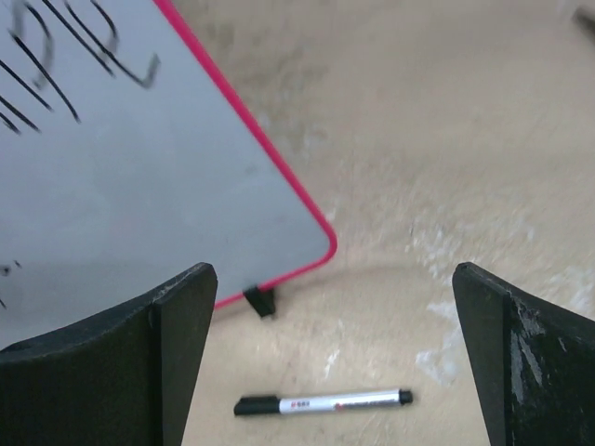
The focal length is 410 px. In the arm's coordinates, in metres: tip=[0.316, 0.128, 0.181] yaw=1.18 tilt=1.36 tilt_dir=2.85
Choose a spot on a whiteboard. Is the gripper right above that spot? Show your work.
Whiteboard: at (116, 180)
Spot straight below the gripper: (433, 374)
Offset right in the picture ≈ -0.153 m
Offset up in the picture ≈ 0.103 m
Picture right, in the arm's axes = (cos(yaw), sin(yaw)) = (cos(1.18), sin(1.18)) = (0.381, 0.925)
Picture up, in the arm's axes = (-sin(yaw), cos(yaw)) = (-0.925, 0.381)
Move = offset right · picture right + offset up · picture up = -0.153 · (0.381, 0.925) + 0.103 · (-0.925, 0.381) = (-0.154, -0.102) m
New position = tip + move = (0.316, 0.128) + (-0.154, -0.102) = (0.162, 0.026) m
Length of the move = √((-0.154)² + (-0.102)²) = 0.185 m
Lined up (within 0.02 m)? 0.185 ≥ 0.02, so no
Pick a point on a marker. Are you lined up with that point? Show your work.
Marker: at (267, 404)
Spot straight below the gripper: (433, 374)
Offset right in the picture ≈ -0.127 m
Offset up in the picture ≈ -0.014 m
Picture right, in the arm's axes = (cos(yaw), sin(yaw)) = (cos(1.18), sin(1.18)) = (0.381, 0.925)
Picture up, in the arm's axes = (-sin(yaw), cos(yaw)) = (-0.925, 0.381)
Move = offset right · picture right + offset up · picture up = -0.127 · (0.381, 0.925) + (-0.014) · (-0.925, 0.381) = (-0.035, -0.123) m
New position = tip + move = (0.316, 0.128) + (-0.035, -0.123) = (0.281, 0.005) m
Length of the move = √((-0.035)² + (-0.123)²) = 0.128 m
Lined up (within 0.02 m)? 0.128 ≥ 0.02, so no
